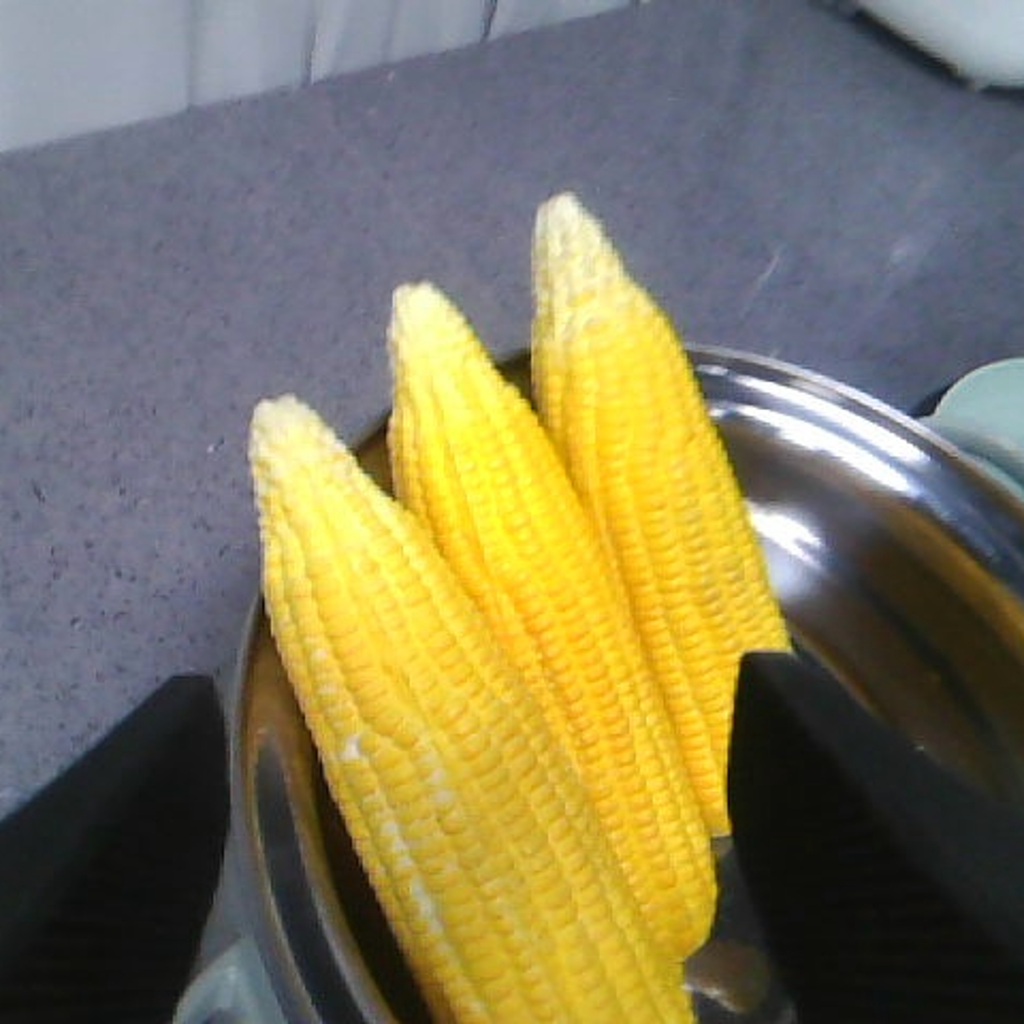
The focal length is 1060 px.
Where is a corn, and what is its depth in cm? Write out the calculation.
Pixel: (481, 474)
Endpoints: (391, 326), (713, 876)
Apparent size = √((713 - 391)² + (876 - 326)²) = 637 px
True size ≈ 16.2 cm
Distance = focal length × true size / apparent size = 1060 × 16.2 / 637 = 27.0 cm
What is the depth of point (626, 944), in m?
0.223
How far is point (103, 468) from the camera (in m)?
0.409
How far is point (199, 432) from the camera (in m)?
0.428
